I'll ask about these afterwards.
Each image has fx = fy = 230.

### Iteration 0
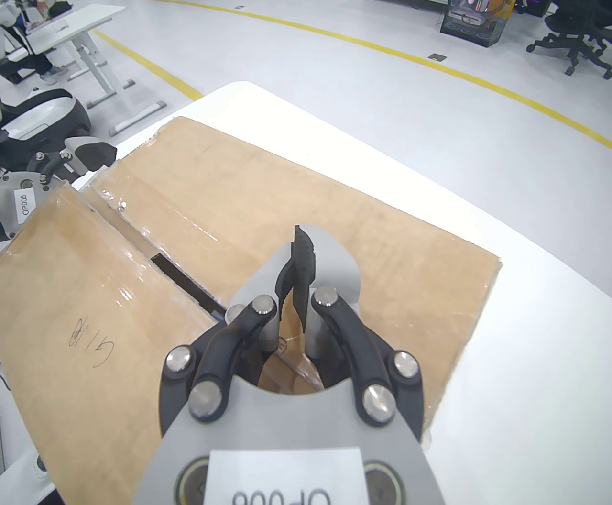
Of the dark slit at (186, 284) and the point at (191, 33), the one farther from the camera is the point at (191, 33).
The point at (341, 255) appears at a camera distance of 9.8 centimeters.

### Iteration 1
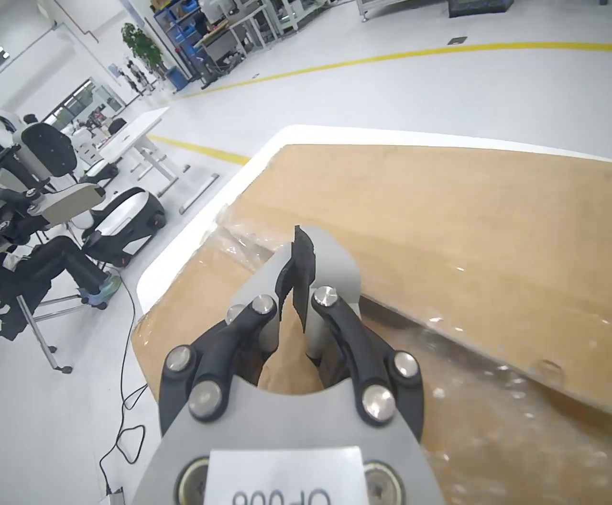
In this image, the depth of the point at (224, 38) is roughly 416.7 centimeters.
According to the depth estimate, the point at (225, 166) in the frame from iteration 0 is 18.4 centimeters from the camera.
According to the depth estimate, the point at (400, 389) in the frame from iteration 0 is 6.1 centimeters from the camera.
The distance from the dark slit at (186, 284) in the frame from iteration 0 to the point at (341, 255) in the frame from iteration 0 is 10.0 centimeters.
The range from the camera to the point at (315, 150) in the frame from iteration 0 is 42.5 centimeters.
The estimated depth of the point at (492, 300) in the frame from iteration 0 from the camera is 26.5 centimeters.
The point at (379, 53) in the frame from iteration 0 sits 177.3 centimeters from the camera.
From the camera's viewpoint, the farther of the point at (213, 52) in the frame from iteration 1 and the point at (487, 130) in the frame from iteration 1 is the point at (213, 52) in the frame from iteration 1.
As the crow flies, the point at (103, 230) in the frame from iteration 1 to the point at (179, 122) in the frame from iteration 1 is 284.6 centimeters.
